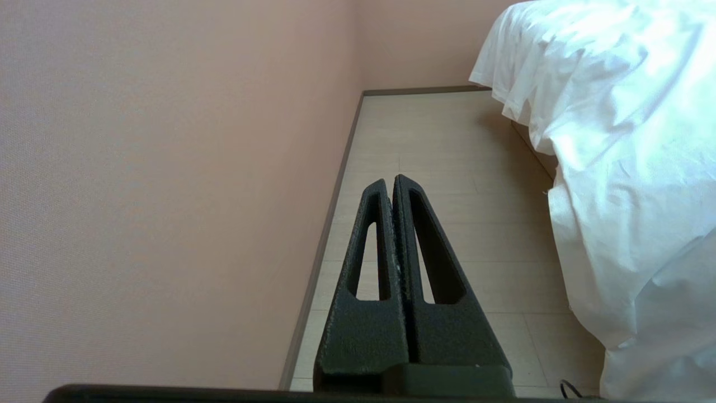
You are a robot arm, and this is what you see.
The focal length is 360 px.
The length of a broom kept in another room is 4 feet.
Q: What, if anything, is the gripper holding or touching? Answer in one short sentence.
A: The gripper is not holding or touching anything.
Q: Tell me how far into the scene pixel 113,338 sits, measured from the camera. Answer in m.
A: Roughly 0.340 m
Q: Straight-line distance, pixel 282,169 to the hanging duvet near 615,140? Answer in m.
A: Roughly 0.632 m
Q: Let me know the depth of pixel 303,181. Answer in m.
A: Roughly 1.014 m
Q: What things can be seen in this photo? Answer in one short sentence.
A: A black gripper, pinkish walls with a dark baseboard, a pale floor, a draped white cloth and a bit of dark cable are in view.
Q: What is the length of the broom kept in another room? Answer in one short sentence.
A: The broom is 4 feet long.
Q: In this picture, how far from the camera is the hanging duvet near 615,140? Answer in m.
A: Roughly 0.526 m
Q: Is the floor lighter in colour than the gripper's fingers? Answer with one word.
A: Yes
